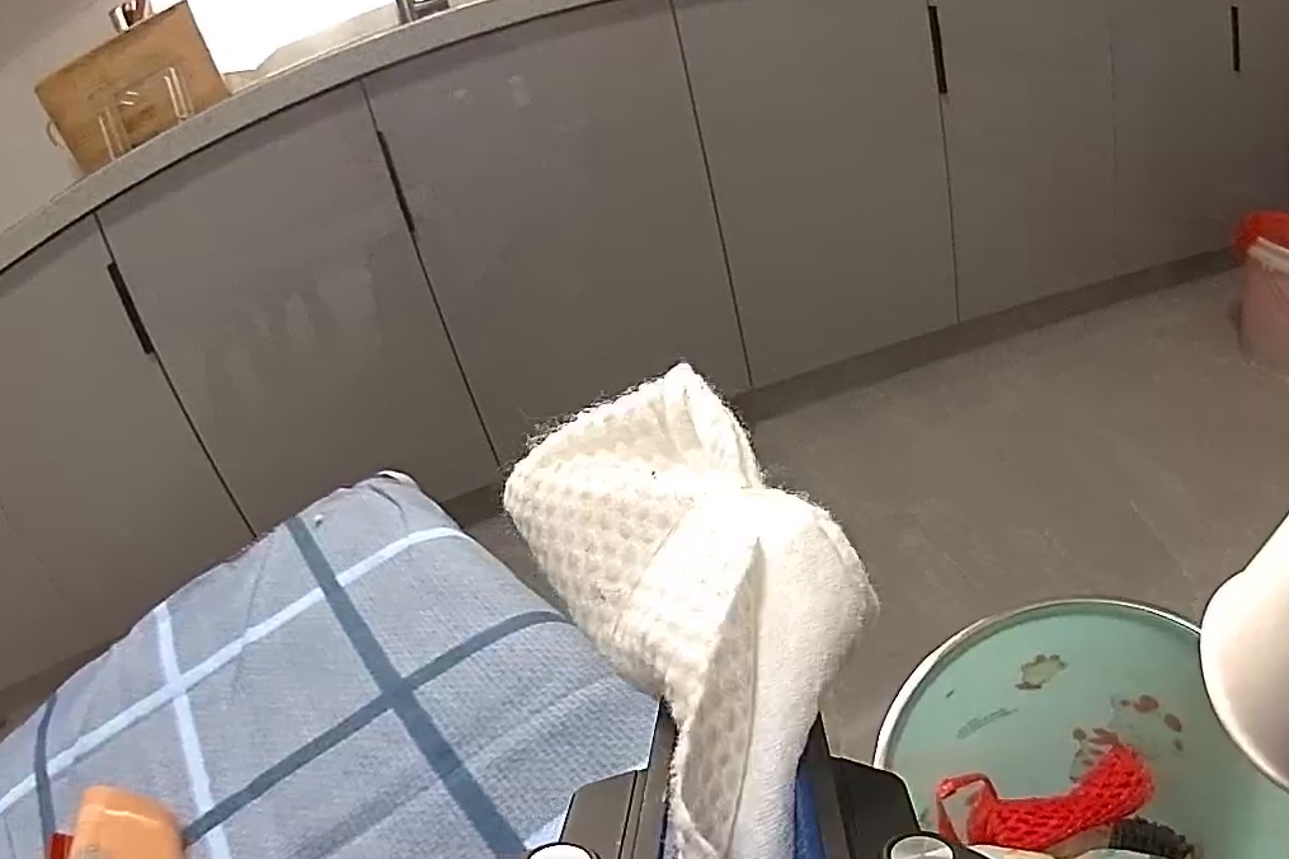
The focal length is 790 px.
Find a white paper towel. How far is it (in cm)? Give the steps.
Position in the image: (724, 592)
Edges: (648, 689), (871, 591)
Apparent span = sqrt((871 - 648)**2 + (689 - 591)**2) = 244 px
Physical span ~ 3.5 cm
Depth = focal length * physical span / apparent span = 790 * 3.5 / 244 = 11.3 cm
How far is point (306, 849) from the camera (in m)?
0.25
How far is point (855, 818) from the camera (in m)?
0.09
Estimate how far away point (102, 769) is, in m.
0.28
